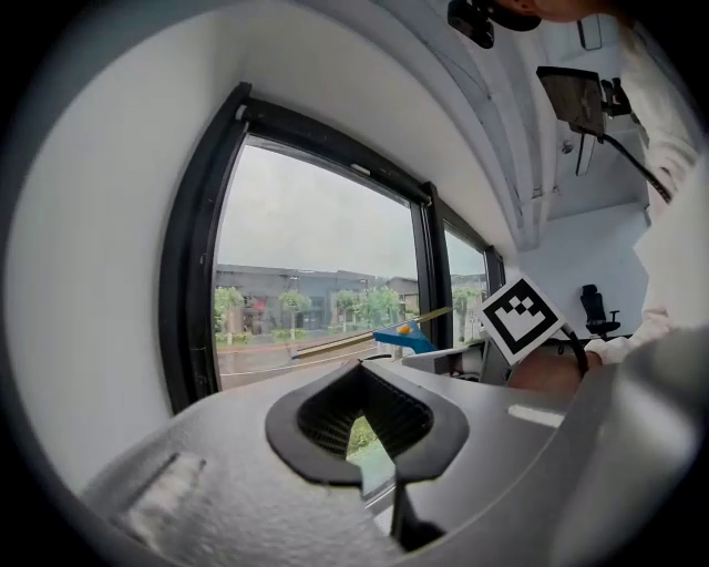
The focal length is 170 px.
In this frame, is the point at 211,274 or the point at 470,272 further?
the point at 470,272

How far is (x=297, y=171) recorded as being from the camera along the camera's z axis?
1.563 feet

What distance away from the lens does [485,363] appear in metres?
0.122

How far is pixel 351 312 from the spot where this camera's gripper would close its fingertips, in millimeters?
466

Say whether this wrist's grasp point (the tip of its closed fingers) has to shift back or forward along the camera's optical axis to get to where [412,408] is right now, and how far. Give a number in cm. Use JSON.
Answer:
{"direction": "back", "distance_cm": 4.9}

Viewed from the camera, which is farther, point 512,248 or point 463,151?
point 512,248

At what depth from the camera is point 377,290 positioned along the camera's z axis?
25.62 inches

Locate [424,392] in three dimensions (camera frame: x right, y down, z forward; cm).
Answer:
(3.0, 5.1, 6.4)

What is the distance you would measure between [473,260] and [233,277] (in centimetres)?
184.8

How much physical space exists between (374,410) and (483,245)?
224.8 cm

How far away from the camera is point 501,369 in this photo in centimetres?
11.1

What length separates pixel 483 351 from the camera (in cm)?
13.2

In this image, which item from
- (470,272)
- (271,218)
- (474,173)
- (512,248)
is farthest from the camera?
(512,248)

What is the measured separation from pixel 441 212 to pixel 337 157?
0.604 m

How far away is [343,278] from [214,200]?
16.49 inches

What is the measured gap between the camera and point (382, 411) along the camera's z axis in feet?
0.257

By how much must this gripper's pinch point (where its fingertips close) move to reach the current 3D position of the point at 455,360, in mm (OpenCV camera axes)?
(97, 34, 45)

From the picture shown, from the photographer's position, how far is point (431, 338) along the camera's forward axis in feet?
2.267

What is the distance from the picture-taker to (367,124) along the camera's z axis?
0.464m

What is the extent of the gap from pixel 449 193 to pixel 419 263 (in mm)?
513

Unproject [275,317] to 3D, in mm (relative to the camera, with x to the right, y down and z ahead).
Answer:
(-224, 102, 419)

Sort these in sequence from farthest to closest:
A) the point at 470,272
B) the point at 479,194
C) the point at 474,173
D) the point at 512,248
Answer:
1. the point at 512,248
2. the point at 470,272
3. the point at 479,194
4. the point at 474,173

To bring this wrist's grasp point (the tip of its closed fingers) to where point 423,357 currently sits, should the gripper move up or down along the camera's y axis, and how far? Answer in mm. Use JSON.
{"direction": "down", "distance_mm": 40}

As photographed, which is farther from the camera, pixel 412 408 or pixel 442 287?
pixel 442 287

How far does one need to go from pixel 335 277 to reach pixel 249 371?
368mm

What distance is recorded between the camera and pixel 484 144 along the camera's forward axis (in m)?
0.474

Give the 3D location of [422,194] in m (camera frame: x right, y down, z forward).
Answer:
(0.300, -0.398, 0.702)
